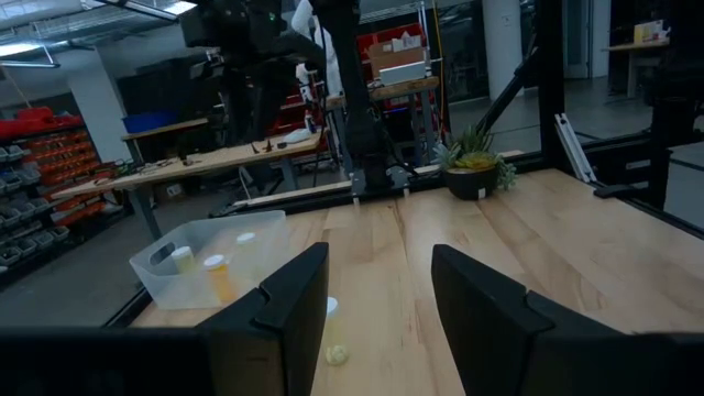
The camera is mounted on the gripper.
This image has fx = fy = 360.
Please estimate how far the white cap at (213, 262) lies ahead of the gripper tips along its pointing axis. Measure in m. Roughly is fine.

About 0.31 m along the axis.

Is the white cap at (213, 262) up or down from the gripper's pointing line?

Go down.

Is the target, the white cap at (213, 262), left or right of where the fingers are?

Easy: left.

